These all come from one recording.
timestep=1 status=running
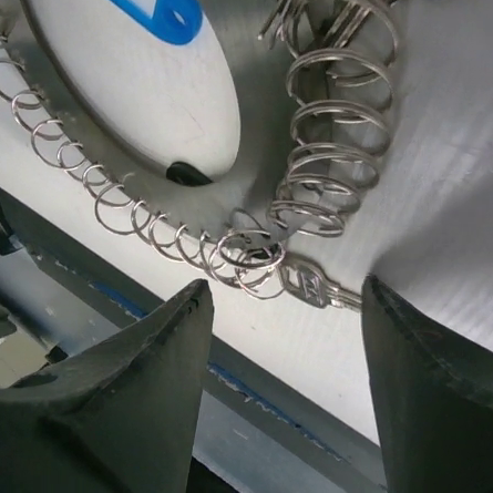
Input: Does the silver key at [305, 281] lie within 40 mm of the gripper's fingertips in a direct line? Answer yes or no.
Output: Yes
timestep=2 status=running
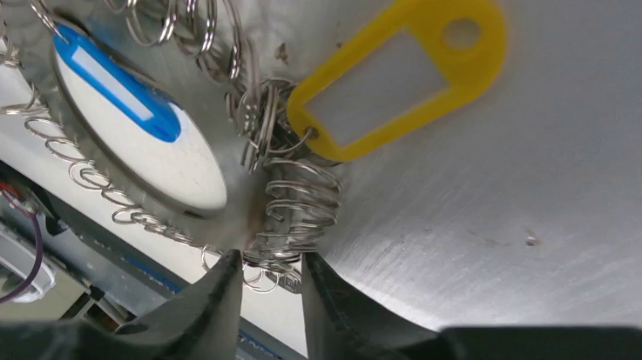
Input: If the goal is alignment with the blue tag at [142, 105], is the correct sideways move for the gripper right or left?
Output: Left
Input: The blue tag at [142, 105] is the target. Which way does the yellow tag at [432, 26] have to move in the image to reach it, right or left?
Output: Left
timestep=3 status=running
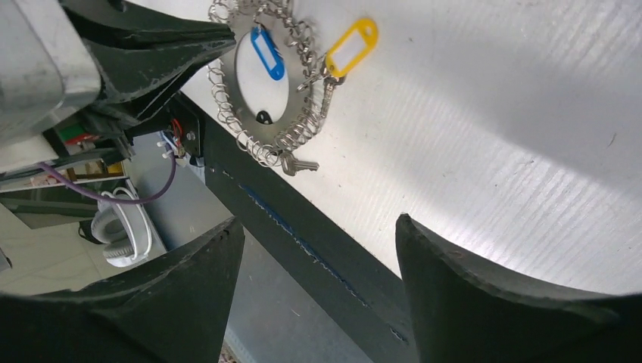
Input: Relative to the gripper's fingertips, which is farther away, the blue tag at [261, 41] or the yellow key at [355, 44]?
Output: The blue tag
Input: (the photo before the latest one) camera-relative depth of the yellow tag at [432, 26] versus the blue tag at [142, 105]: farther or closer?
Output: Closer
